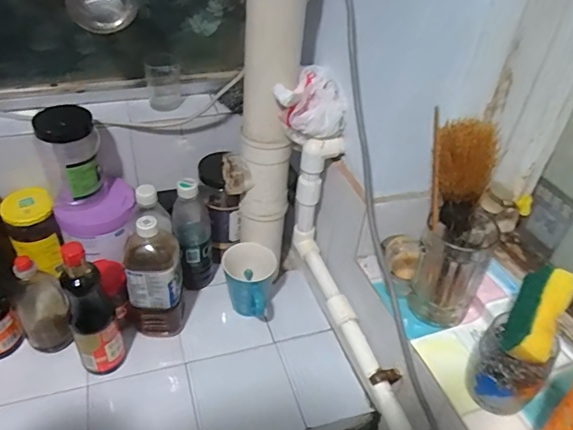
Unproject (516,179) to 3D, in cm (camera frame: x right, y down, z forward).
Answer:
(27.9, -4.4, 60.0)

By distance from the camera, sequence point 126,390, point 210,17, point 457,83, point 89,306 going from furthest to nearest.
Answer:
point 210,17
point 126,390
point 89,306
point 457,83

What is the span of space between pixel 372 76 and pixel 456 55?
0.093m

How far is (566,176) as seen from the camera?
599 millimetres

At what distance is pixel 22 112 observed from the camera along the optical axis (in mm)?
736

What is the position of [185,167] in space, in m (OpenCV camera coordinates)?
(-0.186, -0.087, 0.850)

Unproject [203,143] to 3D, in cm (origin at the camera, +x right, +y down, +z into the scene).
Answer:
(-14.8, -12.8, 82.6)

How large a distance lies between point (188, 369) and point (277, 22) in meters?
0.533

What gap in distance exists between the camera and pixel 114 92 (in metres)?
0.791

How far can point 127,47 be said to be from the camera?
779 millimetres

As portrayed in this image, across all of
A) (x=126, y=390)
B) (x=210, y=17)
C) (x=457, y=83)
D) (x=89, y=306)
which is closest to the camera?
(x=457, y=83)

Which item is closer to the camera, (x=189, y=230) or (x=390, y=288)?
(x=390, y=288)

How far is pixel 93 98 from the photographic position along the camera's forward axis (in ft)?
2.556

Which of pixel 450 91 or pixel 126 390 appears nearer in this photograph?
pixel 450 91

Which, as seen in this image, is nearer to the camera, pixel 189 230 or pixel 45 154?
pixel 45 154

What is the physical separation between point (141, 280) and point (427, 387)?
0.406 meters

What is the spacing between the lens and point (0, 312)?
0.680 m

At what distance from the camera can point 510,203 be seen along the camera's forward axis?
578 millimetres

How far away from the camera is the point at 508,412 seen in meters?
0.526

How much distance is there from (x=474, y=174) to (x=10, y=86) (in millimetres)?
733

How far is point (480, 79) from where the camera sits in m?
0.561

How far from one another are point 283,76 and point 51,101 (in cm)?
39.9

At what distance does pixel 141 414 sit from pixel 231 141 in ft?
1.541
